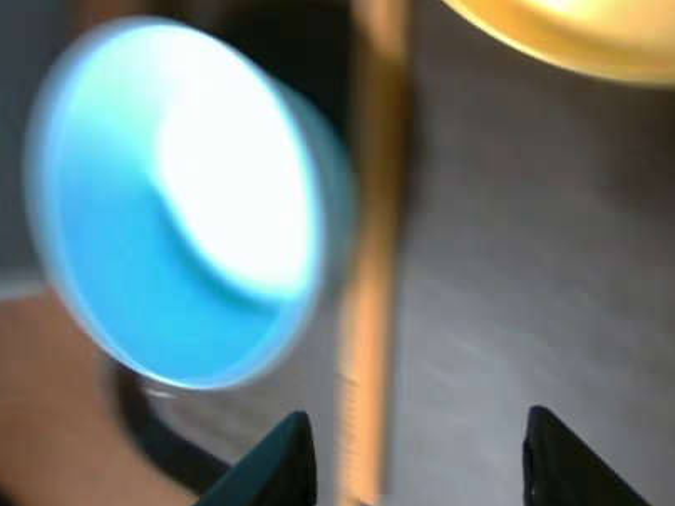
The hand-frame displacement from the fingertips to the yellow plate at (632, 19) is 6.4 centimeters to the right, 6.9 centimeters up and 9.8 centimeters forward.
